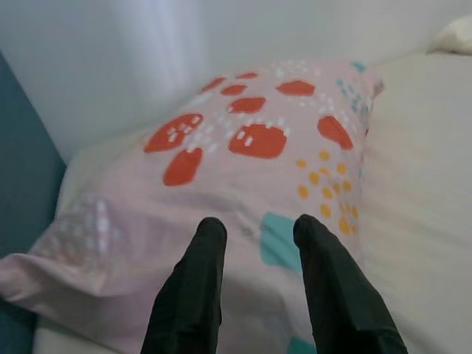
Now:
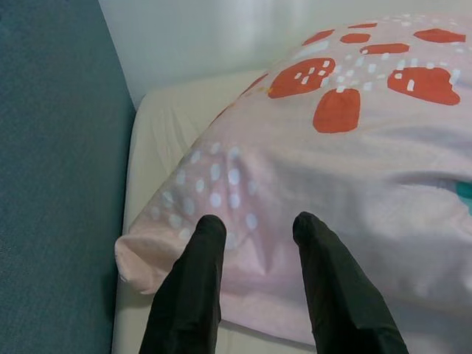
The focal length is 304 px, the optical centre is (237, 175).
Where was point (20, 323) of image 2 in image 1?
out of view
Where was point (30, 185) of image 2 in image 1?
out of view
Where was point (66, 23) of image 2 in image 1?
out of view
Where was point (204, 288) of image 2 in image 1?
on the gripper
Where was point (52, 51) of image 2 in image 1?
out of view
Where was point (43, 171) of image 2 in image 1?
out of view
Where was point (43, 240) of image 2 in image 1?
out of view
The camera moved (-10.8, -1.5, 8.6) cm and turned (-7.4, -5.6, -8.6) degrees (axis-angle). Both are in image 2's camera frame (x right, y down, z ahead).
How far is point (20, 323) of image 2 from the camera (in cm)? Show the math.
In image 1: out of view, so can't triangulate
Estimated depth ≈ 16.9 cm
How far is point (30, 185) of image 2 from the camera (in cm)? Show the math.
In image 1: out of view, so can't triangulate
Estimated depth ≈ 20.8 cm
